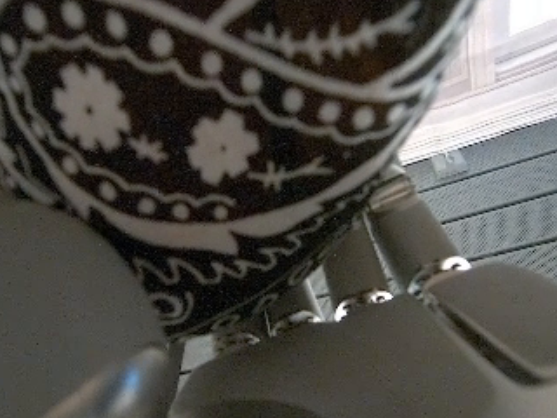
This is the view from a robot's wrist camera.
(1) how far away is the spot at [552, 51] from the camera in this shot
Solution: 63.4 cm
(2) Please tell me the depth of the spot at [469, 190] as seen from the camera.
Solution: 162.0 cm
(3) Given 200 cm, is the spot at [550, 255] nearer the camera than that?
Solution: yes
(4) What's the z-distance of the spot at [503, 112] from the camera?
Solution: 71.7 cm
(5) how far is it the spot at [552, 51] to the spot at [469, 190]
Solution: 105.5 cm
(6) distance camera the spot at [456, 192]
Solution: 163.3 cm
